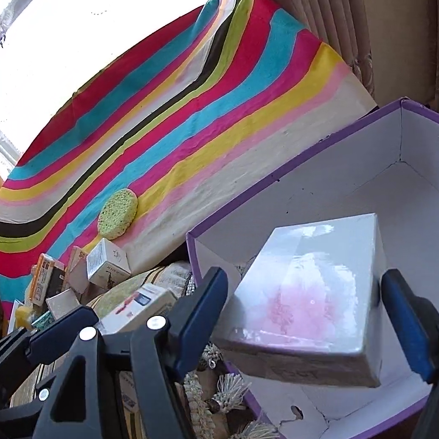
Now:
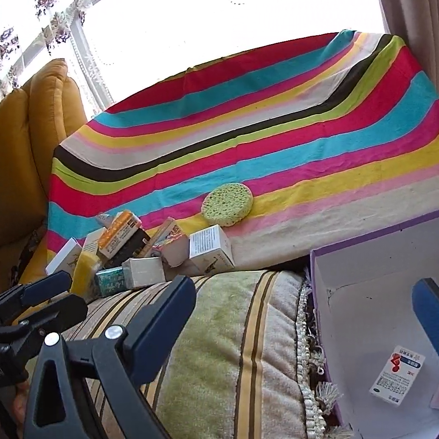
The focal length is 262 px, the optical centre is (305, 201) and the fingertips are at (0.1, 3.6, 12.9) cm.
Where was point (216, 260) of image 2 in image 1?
[110, 274]
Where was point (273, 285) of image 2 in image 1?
[157, 282]
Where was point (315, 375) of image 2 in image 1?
[211, 369]
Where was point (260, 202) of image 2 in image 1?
[144, 200]
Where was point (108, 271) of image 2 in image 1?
[41, 318]
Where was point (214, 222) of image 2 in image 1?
[106, 236]
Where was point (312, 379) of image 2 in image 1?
[213, 373]
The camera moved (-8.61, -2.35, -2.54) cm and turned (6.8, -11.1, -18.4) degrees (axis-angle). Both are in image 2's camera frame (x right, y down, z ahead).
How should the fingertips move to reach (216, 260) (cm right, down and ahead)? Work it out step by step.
Match in image 1: (110, 274)
Lens distortion: too large to triangulate
Depth by eye ≈ 27.4 cm
Right of the camera ≈ -9.9 cm
Down from the camera ≈ 6.6 cm
From the fingertips = (right, down, depth) − fingertips = (-9.9, 6.6, 27.4) − (0.1, 3.6, 12.9) = (-10.0, 3.0, 14.5) cm
Is that point where the fingertips would close? no
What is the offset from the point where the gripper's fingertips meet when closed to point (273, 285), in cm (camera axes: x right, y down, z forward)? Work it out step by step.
Match in image 1: (157, 282)
Lens distortion: too large to triangulate
Depth by eye ≈ 24.9 cm
Right of the camera ≈ -3.2 cm
Down from the camera ≈ 8.4 cm
From the fingertips = (right, down, depth) − fingertips = (-3.2, 8.4, 24.9) − (0.1, 3.6, 12.9) = (-3.3, 4.8, 12.0) cm
Is that point where the fingertips would close? no
